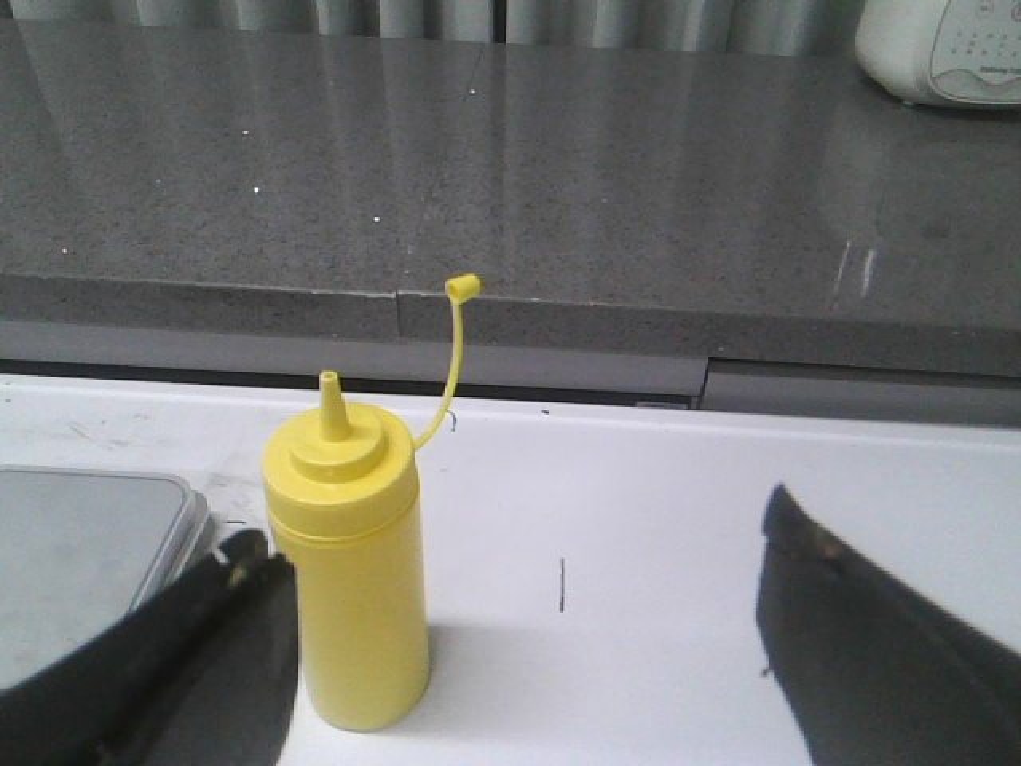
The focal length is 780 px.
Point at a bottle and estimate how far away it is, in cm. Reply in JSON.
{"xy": [339, 463], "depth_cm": 29.6}
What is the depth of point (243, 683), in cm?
9.7
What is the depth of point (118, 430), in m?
0.56
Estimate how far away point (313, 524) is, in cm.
29.8
